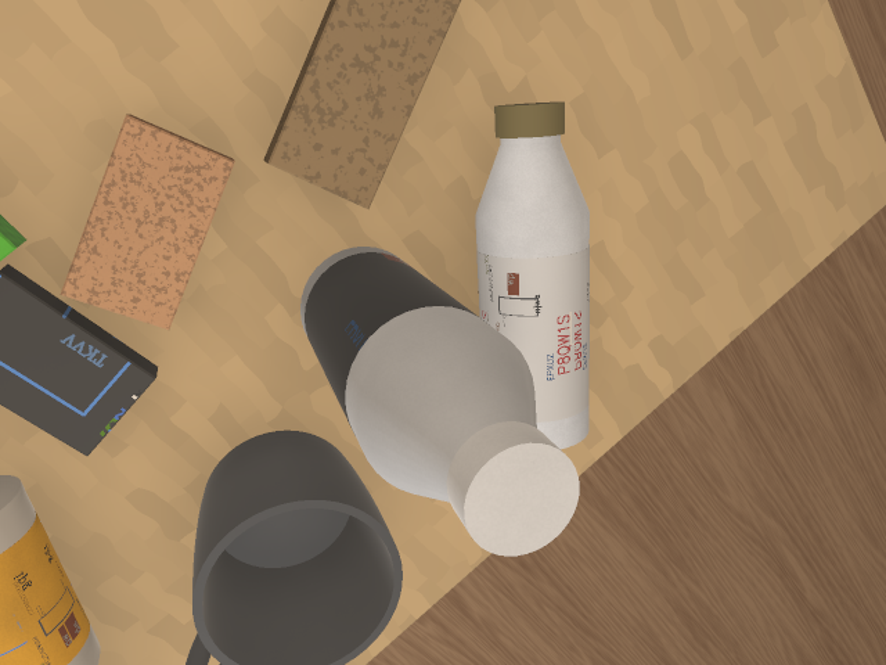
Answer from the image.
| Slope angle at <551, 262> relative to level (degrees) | 6 |
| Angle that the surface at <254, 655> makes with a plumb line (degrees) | 0 |
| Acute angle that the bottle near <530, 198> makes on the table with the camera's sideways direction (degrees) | 86 |
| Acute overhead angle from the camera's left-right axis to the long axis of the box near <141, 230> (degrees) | 65 |
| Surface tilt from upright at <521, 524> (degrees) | 90 |
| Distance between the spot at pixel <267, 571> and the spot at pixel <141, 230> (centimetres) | 17.5 |
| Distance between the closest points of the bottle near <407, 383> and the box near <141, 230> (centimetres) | 4.8 |
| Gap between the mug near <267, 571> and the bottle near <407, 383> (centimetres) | 3.3 |
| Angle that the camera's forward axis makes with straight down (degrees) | 24 |
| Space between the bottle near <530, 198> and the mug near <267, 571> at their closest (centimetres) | 6.3 |
